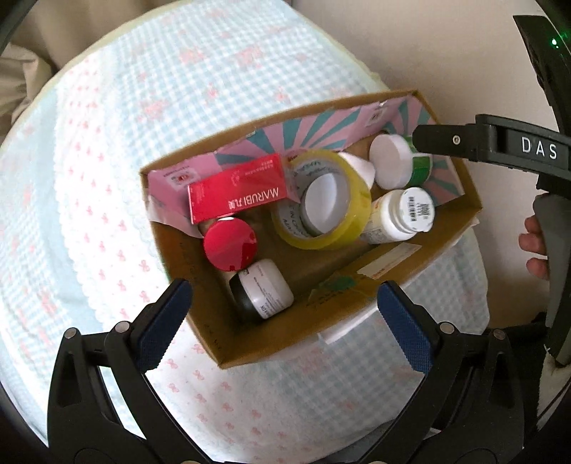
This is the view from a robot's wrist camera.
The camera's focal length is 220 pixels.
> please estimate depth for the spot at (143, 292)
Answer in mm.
I'd estimate 228 millimeters.
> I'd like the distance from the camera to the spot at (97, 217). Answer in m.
It's 0.224 meters away.
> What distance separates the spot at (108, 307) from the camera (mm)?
It's about 214 millimeters away.
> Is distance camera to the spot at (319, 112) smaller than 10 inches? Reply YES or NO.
YES.
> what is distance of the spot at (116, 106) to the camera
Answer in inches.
Close to 9.2 inches.
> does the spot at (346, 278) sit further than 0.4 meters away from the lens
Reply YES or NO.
NO.
